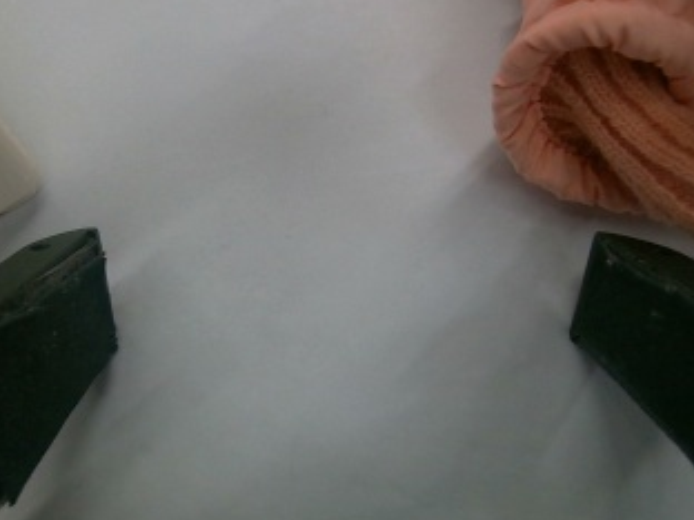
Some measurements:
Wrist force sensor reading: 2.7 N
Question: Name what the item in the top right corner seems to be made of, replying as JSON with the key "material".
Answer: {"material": "fabric"}

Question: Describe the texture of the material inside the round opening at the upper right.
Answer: It has a ribbed, knitted texture with raised parallel ridges.

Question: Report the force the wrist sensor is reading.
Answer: The wrist force sensor is reading 2.7 N.

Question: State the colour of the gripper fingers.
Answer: The gripper fingers are a very dark green, close to black.

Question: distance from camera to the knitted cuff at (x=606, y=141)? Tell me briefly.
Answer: Close to 0.094 m.

